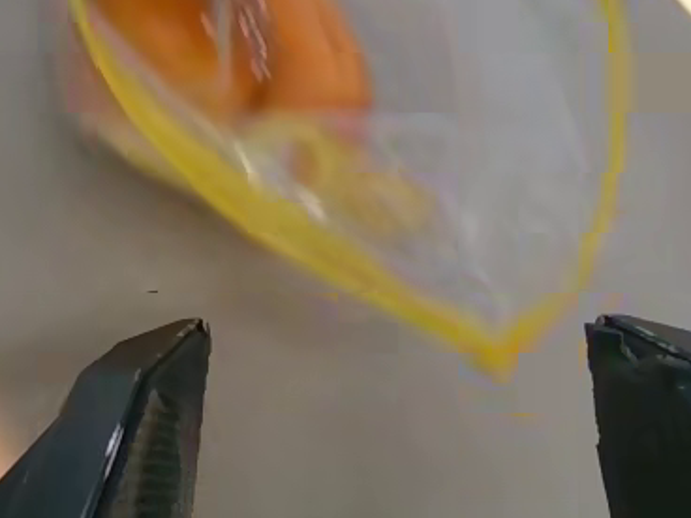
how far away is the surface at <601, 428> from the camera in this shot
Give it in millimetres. around 95 mm
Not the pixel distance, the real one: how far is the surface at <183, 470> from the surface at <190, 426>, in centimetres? around 0.6 cm
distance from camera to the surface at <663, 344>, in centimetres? around 8.0 cm
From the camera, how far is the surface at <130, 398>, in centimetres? around 7.1 cm
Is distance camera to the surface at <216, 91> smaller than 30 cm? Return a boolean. true
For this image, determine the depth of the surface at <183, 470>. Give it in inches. around 3.2 in
